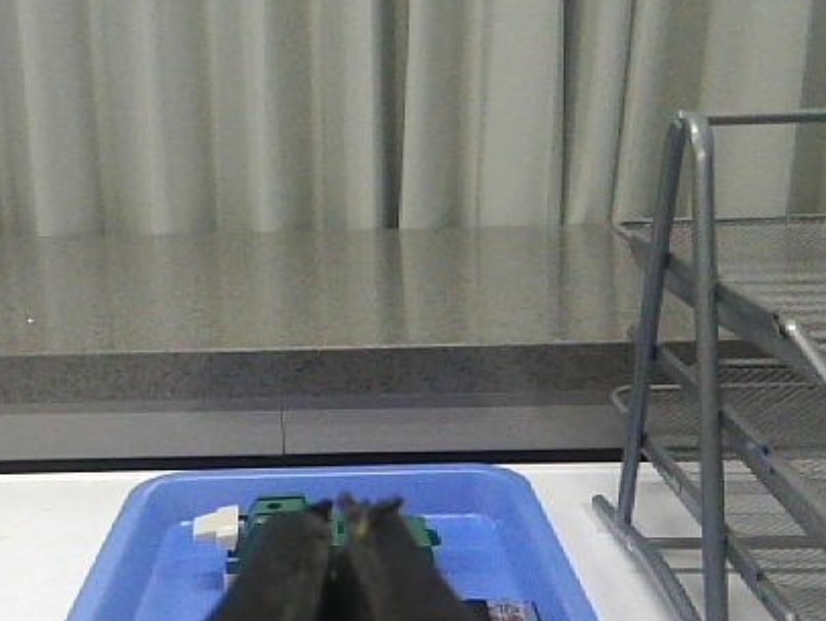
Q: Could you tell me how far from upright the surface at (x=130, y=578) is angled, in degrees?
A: 27
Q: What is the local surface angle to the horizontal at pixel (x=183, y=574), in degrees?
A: 2
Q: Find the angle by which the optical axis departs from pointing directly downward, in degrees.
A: 76
